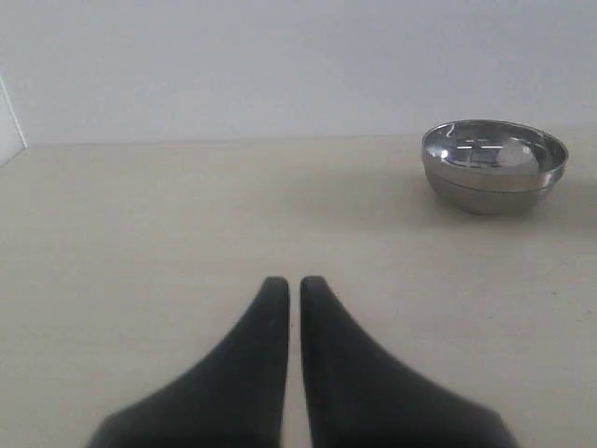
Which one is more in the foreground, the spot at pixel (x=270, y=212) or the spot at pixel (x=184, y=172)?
The spot at pixel (x=270, y=212)
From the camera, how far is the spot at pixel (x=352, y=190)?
Around 54.8 cm
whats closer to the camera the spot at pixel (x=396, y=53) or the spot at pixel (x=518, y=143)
The spot at pixel (x=518, y=143)
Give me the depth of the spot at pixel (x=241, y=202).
Around 53.2 cm
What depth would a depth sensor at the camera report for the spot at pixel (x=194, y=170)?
Around 60.3 cm
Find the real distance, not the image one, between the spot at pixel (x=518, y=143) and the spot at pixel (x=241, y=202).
Around 31.4 cm
